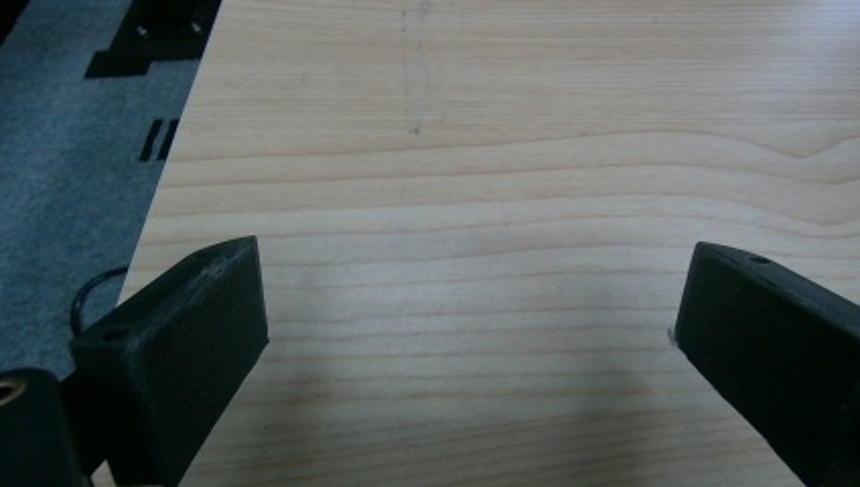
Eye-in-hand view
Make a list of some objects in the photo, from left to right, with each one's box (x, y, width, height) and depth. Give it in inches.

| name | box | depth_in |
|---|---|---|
| black metal bracket | [0, 237, 268, 248] | 2.8 |
| black metal bracket | [675, 244, 185, 241] | 3.2 |

